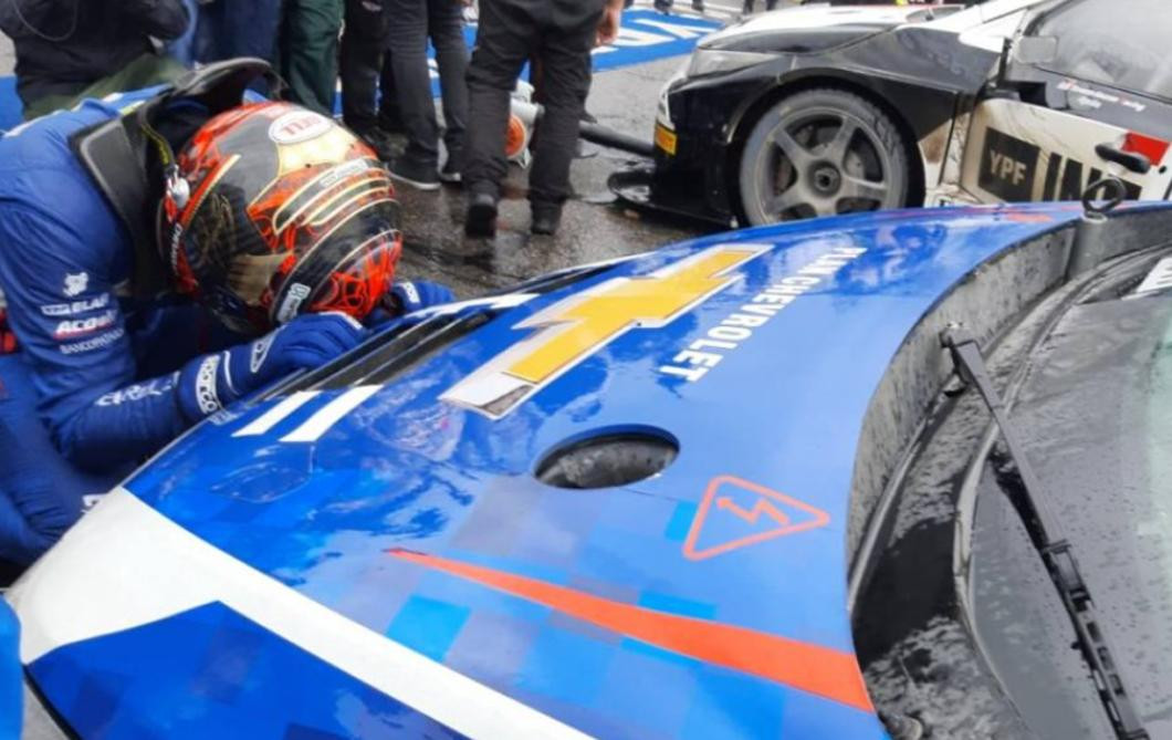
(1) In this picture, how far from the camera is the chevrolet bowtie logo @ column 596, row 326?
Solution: About 2.07 m.
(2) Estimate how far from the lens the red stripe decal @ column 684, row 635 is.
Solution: About 1.63 m.
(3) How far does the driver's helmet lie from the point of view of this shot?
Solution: About 2.31 m.
